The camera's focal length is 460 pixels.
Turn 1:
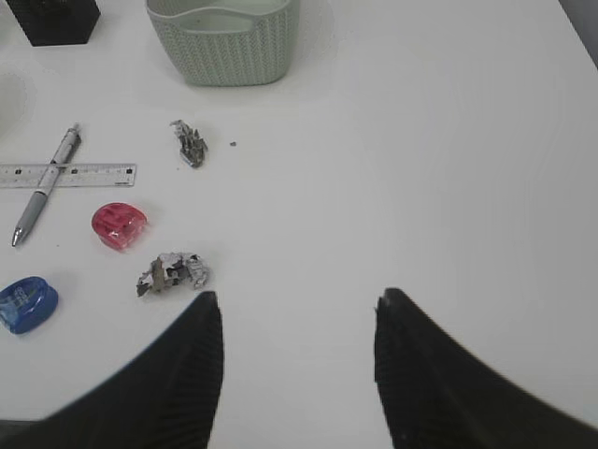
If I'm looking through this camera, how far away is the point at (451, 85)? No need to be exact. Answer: 50 cm
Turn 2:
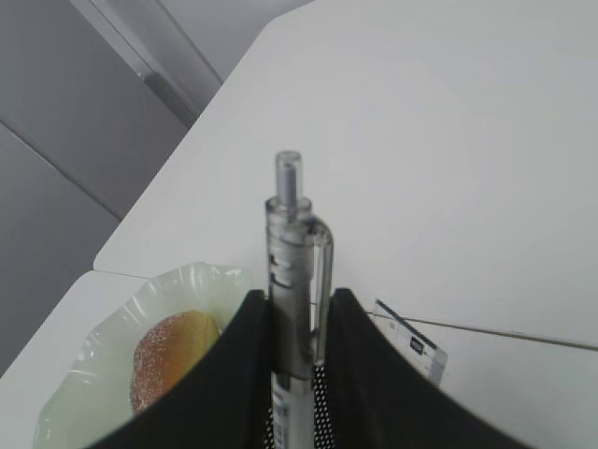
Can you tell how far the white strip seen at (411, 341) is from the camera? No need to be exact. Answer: 29 cm
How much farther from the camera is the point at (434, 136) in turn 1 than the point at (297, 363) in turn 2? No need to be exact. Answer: 34 cm
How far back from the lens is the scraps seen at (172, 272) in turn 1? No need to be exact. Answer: 35 cm
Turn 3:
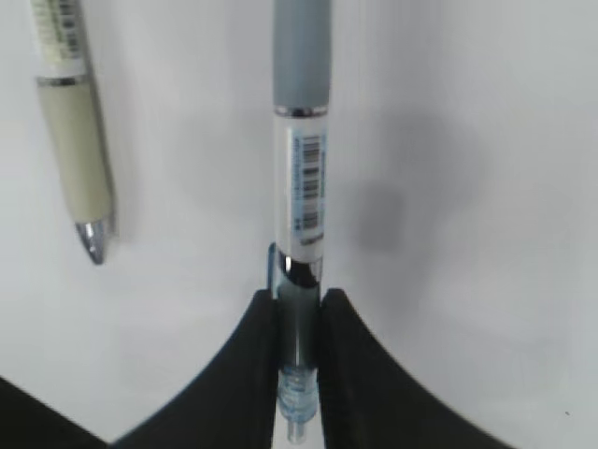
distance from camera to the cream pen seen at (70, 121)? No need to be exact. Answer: 12 cm
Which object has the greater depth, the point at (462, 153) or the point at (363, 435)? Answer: The point at (462, 153)
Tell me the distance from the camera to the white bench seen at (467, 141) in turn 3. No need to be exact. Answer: 12 cm
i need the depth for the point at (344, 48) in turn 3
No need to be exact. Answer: 11 cm
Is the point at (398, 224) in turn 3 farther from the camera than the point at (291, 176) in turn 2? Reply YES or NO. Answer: YES
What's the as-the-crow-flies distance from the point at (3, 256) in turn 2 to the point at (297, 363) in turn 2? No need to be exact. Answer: 102 cm
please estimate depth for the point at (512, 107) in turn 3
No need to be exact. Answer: 12 cm
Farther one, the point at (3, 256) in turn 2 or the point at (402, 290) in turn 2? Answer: The point at (3, 256) in turn 2
